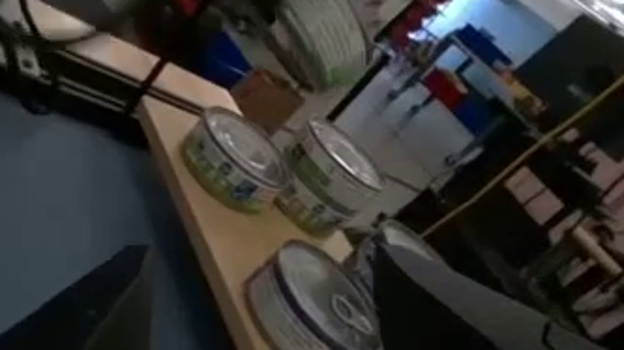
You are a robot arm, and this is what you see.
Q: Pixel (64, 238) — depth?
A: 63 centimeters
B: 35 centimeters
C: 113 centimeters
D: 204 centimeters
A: B: 35 centimeters
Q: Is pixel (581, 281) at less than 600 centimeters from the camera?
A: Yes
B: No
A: A: Yes
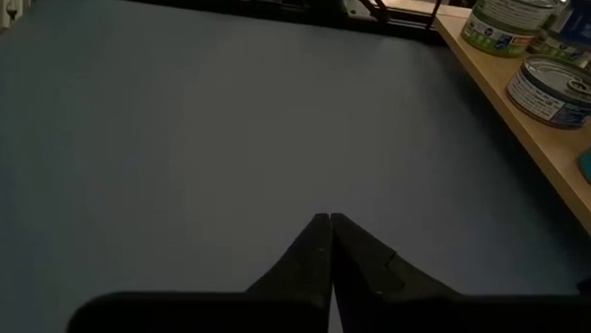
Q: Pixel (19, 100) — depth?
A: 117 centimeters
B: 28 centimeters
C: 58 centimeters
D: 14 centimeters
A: B: 28 centimeters
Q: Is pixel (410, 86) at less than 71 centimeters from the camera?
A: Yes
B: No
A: A: Yes
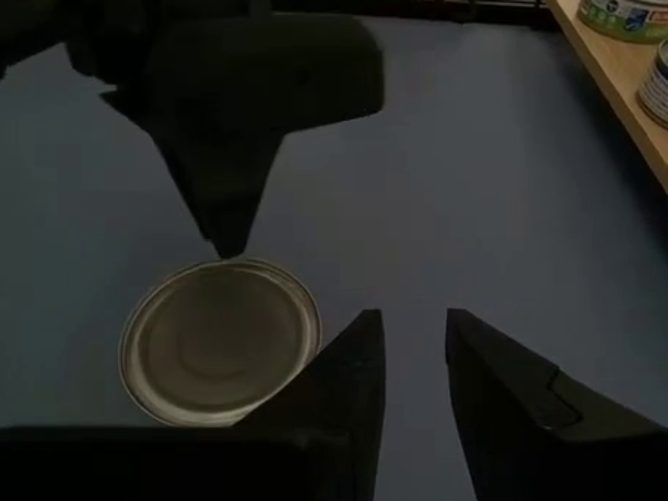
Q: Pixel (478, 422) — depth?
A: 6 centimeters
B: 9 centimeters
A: B: 9 centimeters
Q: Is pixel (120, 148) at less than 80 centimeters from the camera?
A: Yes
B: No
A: A: Yes
